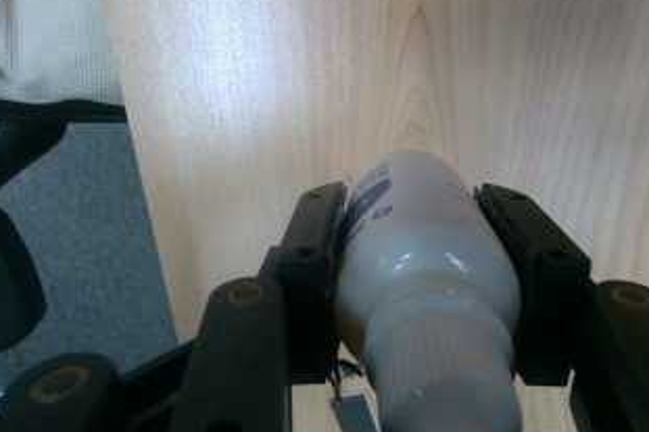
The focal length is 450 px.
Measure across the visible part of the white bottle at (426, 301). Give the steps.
Real size ≈ 3.2 cm
Edge pixels: (334, 303), (518, 300)
Size in the image = √((518 - 334)² + (303 - 300)²) = 184 px
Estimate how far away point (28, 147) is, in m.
0.395
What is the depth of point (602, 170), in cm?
20.6
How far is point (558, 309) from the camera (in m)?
0.077
